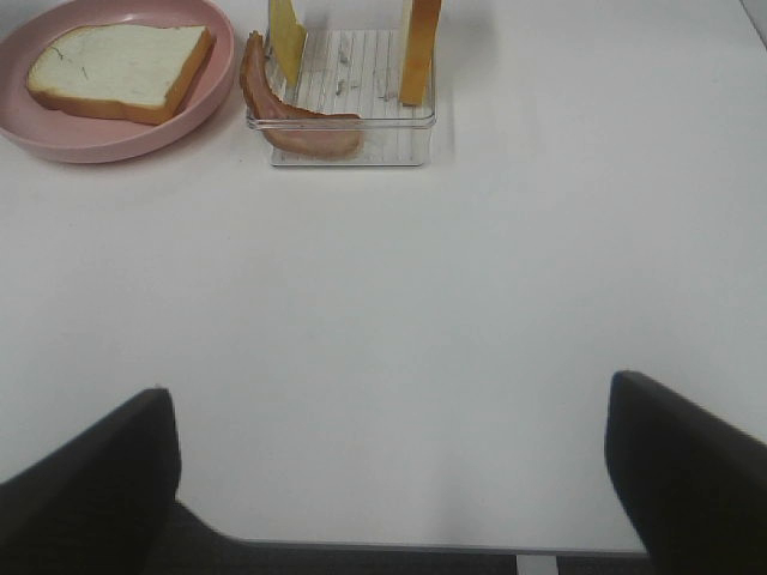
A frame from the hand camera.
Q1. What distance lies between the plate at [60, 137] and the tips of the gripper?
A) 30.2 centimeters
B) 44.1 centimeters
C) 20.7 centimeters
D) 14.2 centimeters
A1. B

